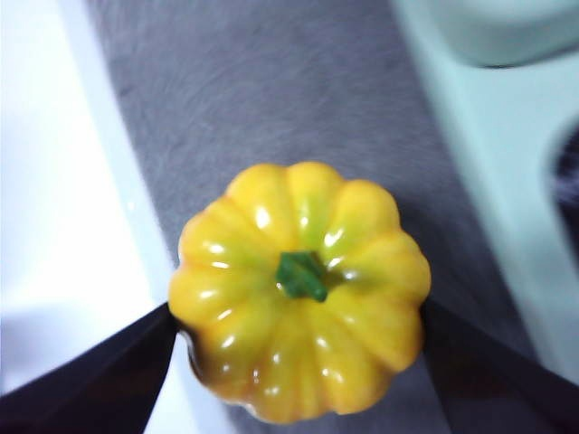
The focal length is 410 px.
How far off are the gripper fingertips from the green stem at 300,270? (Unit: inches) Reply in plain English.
The green stem at 300,270 is 1.1 inches away.
